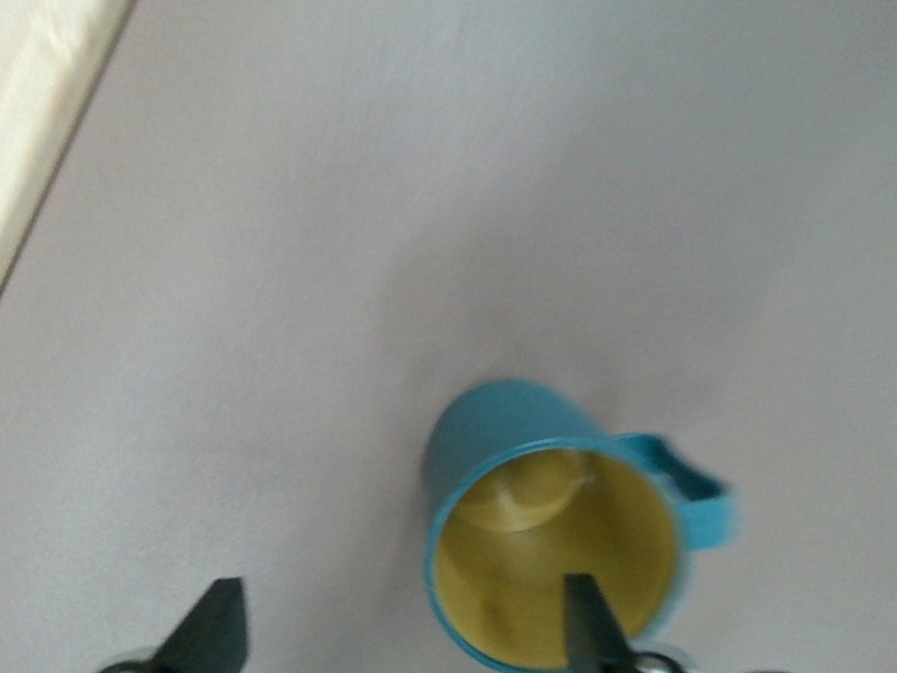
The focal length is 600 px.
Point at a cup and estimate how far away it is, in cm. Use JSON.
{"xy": [541, 497], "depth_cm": 26.7}
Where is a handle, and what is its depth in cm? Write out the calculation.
Pixel: (706, 502)
Edges: (654, 436), (725, 543)
Size in the image = √((725 - 654)² + (543 - 436)²) = 128 px
Physical size ≈ 5.2 cm
Distance = focal length · physical size / size in the image = 600 · 5.2 / 128 = 24.4 cm
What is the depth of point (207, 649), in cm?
12.7
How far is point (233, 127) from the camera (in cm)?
23.9
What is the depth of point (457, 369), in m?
0.264
